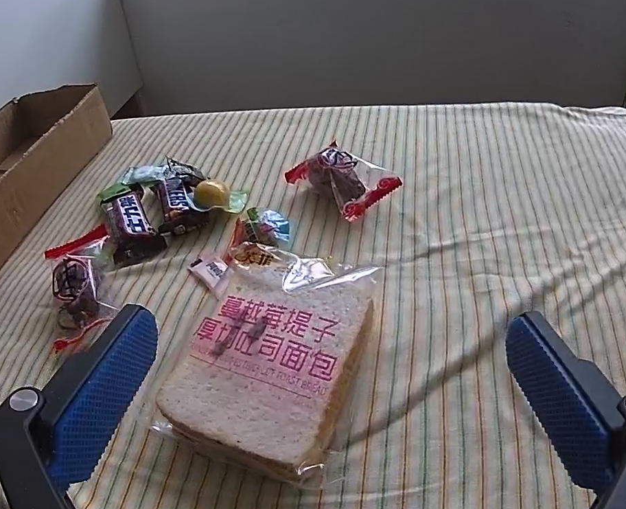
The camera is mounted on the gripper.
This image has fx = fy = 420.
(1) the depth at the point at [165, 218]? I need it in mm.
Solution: About 290 millimeters.
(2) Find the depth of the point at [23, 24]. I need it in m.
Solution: The camera is 0.473 meters from the point at [23, 24].
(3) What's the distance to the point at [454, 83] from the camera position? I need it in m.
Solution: I'd say 0.754 meters.
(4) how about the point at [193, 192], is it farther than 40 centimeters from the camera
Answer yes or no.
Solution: No.
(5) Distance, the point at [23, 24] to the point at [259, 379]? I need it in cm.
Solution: Best guess: 65.4 centimeters.
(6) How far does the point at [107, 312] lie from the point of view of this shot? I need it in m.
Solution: It's 0.251 meters away.
